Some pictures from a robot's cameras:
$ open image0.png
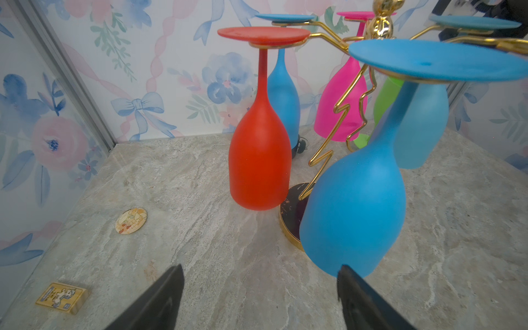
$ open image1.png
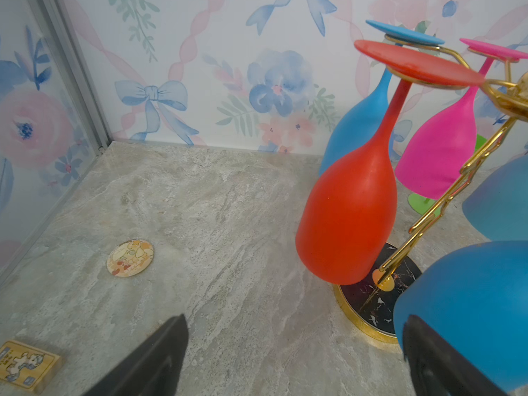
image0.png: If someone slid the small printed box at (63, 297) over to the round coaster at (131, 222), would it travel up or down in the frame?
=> up
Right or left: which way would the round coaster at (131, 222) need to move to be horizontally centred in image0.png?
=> right
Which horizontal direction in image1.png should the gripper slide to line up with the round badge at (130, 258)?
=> left
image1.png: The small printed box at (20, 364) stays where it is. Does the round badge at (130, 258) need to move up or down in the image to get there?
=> down
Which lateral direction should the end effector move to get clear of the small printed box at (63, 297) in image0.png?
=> right
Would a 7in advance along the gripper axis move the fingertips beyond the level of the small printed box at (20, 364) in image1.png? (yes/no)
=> yes
